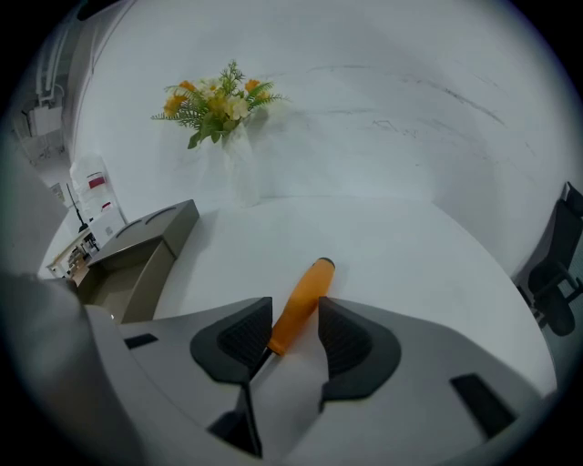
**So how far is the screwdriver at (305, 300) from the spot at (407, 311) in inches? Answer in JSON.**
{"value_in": 3.7}

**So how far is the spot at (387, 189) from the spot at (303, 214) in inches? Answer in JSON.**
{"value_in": 9.0}

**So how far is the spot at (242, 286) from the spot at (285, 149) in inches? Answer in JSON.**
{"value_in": 11.9}

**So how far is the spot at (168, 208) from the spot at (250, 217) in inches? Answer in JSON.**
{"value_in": 8.6}

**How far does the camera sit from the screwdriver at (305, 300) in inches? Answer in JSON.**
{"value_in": 4.3}

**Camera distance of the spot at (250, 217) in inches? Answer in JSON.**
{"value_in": 11.0}

